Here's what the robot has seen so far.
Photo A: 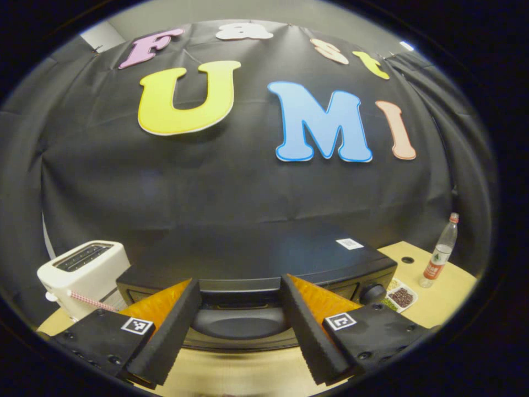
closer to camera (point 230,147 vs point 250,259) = point 250,259
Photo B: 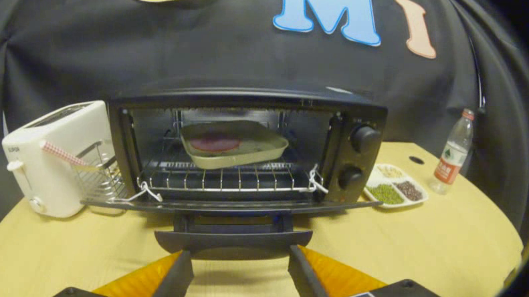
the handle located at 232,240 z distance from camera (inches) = 5.4
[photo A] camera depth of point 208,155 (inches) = 17.4
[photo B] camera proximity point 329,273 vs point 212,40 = point 329,273
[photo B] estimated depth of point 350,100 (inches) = 9.4
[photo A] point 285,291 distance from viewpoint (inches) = 5.0
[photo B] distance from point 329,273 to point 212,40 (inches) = 22.3
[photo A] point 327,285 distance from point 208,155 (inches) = 16.9
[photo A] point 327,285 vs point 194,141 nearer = point 327,285
